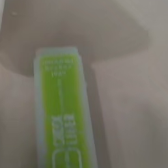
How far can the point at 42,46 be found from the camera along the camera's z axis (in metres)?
0.157

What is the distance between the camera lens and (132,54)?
16.0 centimetres

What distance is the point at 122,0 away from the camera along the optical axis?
0.617 feet

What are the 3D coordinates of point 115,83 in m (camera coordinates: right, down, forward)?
(0.016, 0.000, 0.148)

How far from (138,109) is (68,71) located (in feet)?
0.133

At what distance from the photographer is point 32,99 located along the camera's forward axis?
139mm

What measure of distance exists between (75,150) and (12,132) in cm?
3.6

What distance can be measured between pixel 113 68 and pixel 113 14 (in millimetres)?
44

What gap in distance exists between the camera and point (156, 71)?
154 mm

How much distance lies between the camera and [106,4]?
18.5cm

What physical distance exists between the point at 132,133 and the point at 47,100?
44 millimetres

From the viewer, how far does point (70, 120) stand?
116 mm

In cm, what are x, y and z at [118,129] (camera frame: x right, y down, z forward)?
(1.7, 2.2, 13.2)

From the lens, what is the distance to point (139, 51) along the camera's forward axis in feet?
0.533

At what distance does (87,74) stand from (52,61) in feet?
0.085

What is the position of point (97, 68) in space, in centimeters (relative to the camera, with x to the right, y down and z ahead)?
(0.7, -0.8, 15.2)

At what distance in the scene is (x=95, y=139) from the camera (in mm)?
129
